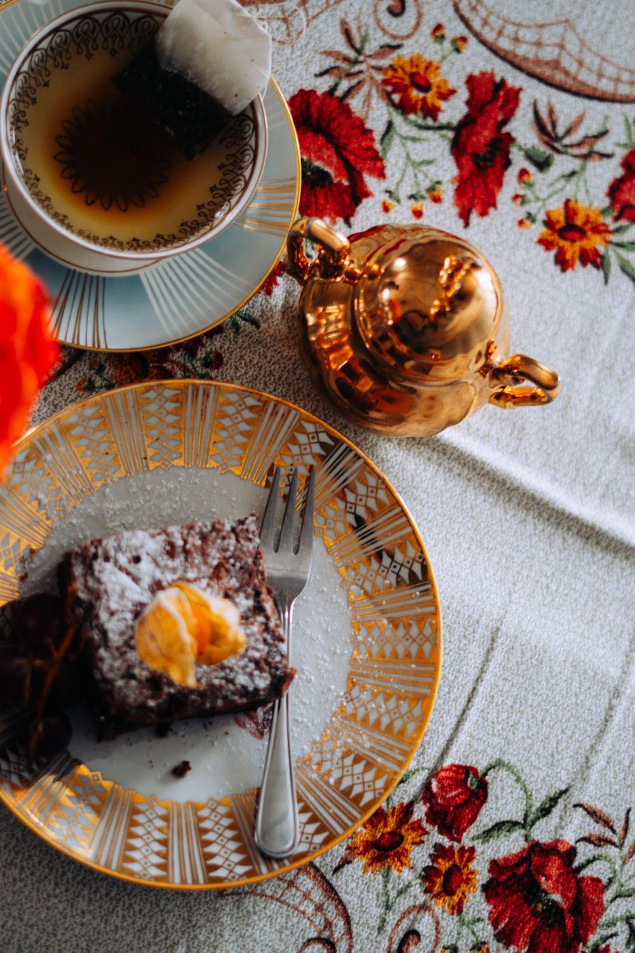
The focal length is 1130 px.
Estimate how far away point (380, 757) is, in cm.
44.3
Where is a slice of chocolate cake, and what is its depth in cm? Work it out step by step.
Pixel: (136, 587)
Endpoints: (62, 587), (293, 669)
Span in pixels = sqrt((293 - 62)^2 + (669 - 587)^2) = 245 px
Real span: about 9.2 cm
Depth = focal length * real span / span in pixels = 1130 * 9.2 / 245 = 42.4 cm
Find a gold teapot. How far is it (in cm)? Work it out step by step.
Pixel: (407, 329)
Endpoints: (287, 250), (544, 403)
Span in pixels = sqrt((544 - 287)^2 + (403 - 250)^2) = 299 px
Real span: about 11.3 cm
Depth = focal length * real span / span in pixels = 1130 * 11.3 / 299 = 42.7 cm
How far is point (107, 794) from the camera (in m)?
0.424
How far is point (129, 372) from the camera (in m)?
0.465
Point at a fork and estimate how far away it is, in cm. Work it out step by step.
Pixel: (285, 593)
Endpoints: (277, 856), (294, 470)
Span in pixels = sqrt((294 - 277)^2 + (856 - 470)^2) = 386 px
Real span: about 15.0 cm
Depth = focal length * real span / span in pixels = 1130 * 15.0 / 386 = 43.9 cm
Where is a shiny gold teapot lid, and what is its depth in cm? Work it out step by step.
Pixel: (427, 304)
Endpoints: (387, 229), (471, 370)
Span in pixels = sqrt((471 - 387)^2 + (370 - 229)^2) = 164 px
Real span: about 6.0 cm
Depth = focal length * real span / span in pixels = 1130 * 6.0 / 164 = 41.3 cm
